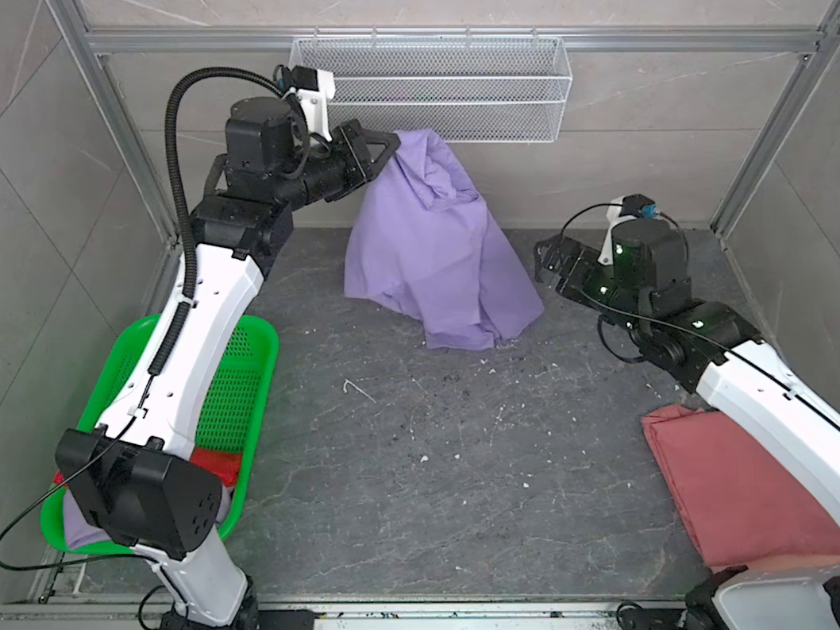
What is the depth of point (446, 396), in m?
0.98
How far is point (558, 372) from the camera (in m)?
1.01
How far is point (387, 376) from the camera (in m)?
1.01
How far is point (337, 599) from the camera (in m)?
0.80
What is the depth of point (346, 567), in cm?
81.3
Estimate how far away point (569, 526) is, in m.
0.85
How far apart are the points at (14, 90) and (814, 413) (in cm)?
101.4
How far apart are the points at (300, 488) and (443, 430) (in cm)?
24.0
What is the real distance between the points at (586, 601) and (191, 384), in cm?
63.2
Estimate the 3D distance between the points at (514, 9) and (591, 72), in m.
0.18
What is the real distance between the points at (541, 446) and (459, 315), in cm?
24.7
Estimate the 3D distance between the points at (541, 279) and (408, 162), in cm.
21.7
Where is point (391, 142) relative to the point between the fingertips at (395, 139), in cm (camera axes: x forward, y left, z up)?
-1.0, 0.5, -0.6
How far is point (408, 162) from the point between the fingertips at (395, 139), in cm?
3.4
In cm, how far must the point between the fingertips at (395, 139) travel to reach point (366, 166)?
10.6
